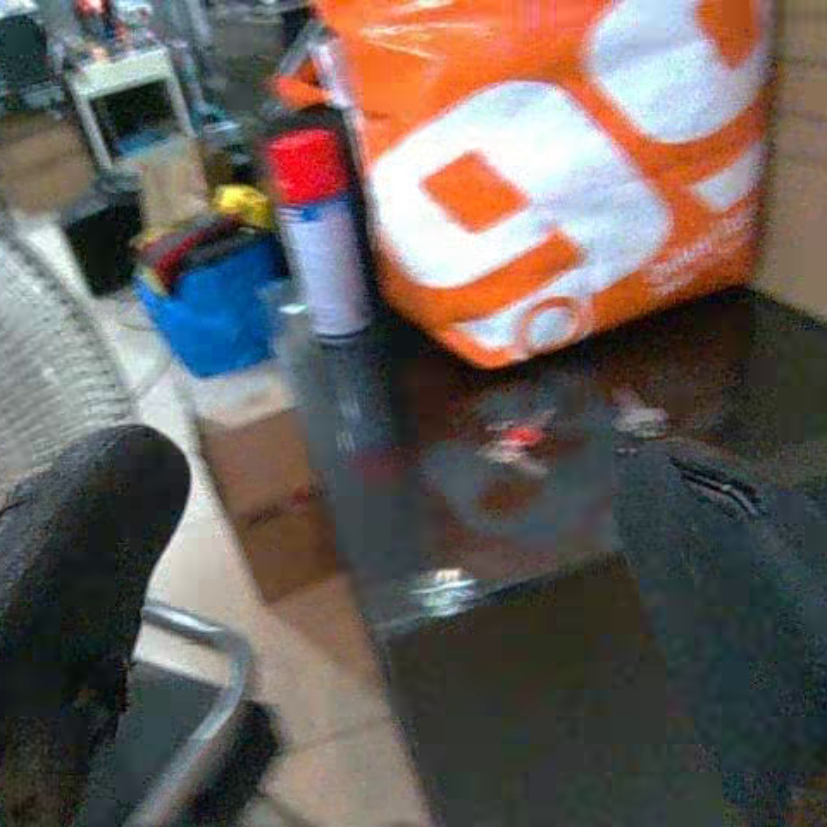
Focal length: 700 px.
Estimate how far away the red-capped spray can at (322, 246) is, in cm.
66.4
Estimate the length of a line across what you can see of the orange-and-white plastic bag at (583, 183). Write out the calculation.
Real span ≈ 31.5 cm
Edges: (367, 183), (758, 183)
Span in the image = 758 − 367 = 391 px
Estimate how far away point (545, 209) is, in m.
0.527
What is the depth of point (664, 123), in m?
0.504
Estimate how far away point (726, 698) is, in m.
0.073
